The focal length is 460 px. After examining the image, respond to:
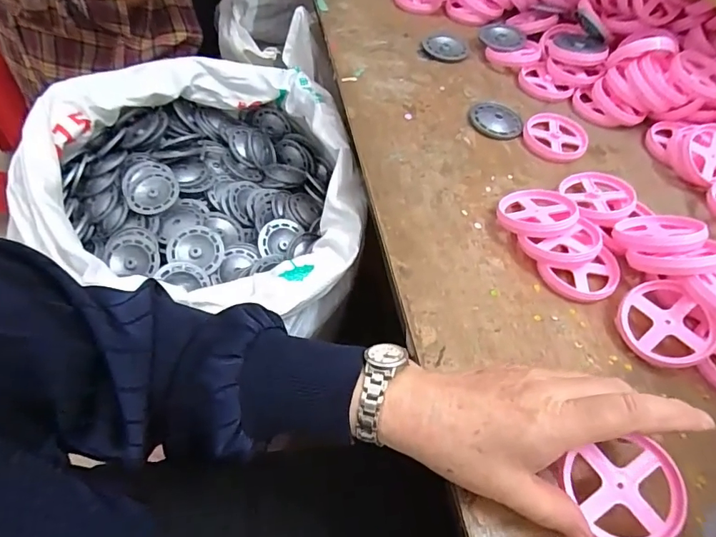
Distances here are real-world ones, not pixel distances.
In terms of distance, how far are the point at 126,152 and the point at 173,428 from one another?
401 millimetres

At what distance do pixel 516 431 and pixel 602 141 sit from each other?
0.395 m

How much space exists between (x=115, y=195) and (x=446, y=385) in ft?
1.464

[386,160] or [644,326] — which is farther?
[386,160]

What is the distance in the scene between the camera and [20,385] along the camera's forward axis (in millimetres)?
234

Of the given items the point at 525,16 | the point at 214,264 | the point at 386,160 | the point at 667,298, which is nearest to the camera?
the point at 667,298

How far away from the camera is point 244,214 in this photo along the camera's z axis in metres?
0.562

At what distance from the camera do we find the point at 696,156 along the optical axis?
463 mm

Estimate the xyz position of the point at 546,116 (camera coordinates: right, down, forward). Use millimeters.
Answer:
(203, -165, 502)

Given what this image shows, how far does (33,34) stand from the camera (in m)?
0.667

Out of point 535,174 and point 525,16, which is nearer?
point 535,174

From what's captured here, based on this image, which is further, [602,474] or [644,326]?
[644,326]

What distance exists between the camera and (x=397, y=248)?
1.245ft

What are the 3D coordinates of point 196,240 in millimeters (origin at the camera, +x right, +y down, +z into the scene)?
(-173, -30, 498)

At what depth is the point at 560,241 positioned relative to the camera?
389mm

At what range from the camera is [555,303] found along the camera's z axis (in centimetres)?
36.9

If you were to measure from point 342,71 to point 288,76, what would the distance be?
105mm

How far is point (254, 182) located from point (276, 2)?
0.510m

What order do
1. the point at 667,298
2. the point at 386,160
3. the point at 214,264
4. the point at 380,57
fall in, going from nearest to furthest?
the point at 667,298, the point at 386,160, the point at 214,264, the point at 380,57

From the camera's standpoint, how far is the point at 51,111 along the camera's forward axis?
511mm

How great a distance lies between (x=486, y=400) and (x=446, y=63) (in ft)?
1.454

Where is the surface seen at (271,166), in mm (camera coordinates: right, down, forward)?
(-115, -137, 619)

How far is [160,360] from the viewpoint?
0.946 ft
